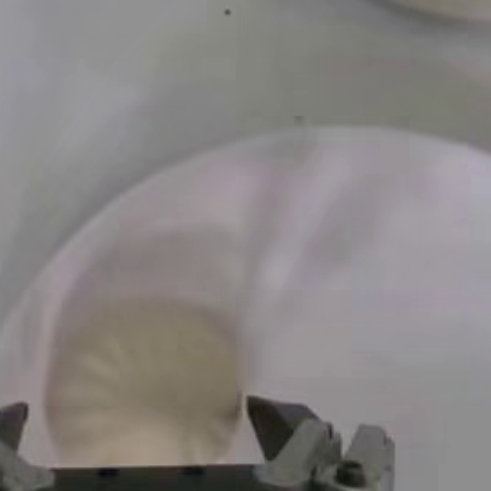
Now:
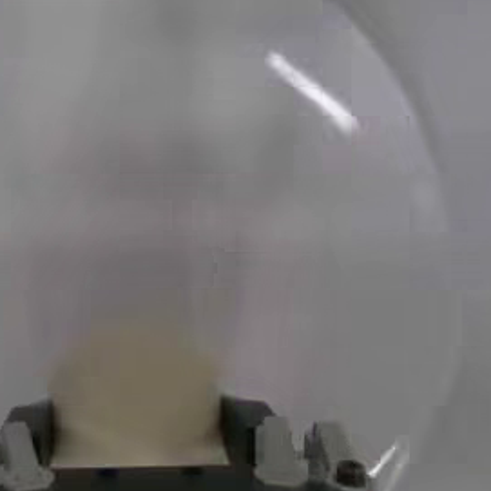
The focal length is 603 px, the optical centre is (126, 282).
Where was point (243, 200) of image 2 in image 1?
out of view
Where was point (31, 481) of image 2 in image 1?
on the gripper
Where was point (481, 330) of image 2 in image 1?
out of view
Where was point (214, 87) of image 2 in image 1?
out of view
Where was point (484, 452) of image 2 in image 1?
out of view
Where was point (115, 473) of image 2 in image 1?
on the gripper
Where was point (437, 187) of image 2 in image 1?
out of view
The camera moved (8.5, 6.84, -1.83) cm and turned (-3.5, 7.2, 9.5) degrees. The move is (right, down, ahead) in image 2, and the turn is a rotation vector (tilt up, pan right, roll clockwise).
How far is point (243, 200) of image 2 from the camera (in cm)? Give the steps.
In image 1: out of view, so can't triangulate
Depth ≈ 29.4 cm
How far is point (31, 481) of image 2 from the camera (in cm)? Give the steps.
In image 1: it moves with the camera, so can't triangulate
Depth ≈ 14.7 cm
